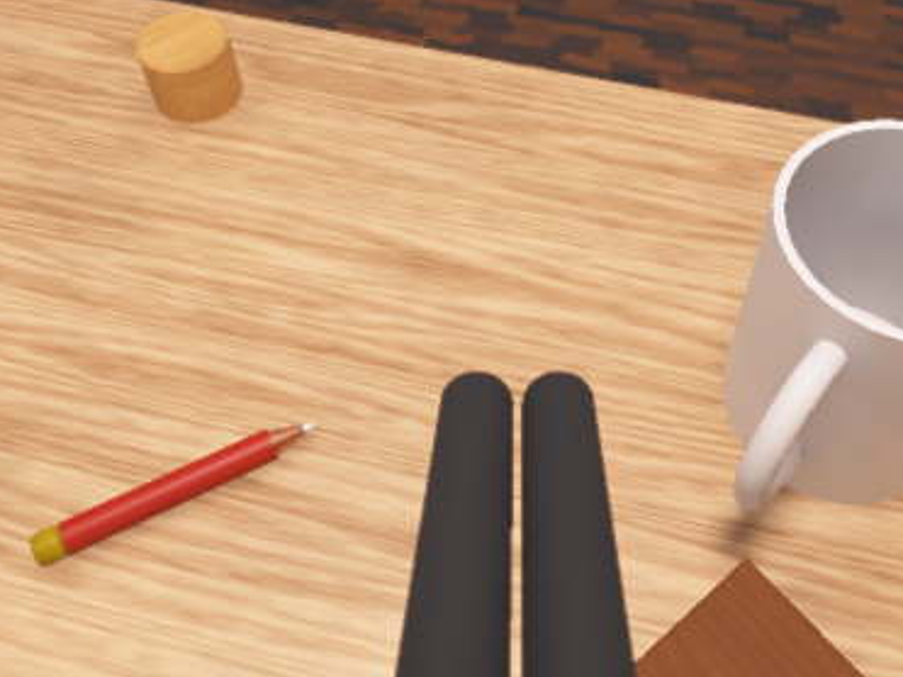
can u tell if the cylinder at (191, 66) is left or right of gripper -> Left
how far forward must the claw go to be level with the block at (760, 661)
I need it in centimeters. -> 11.2 cm
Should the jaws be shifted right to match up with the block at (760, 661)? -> Yes
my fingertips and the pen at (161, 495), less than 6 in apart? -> No
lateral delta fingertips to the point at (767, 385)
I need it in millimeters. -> Right 77 mm
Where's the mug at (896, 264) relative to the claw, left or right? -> Right
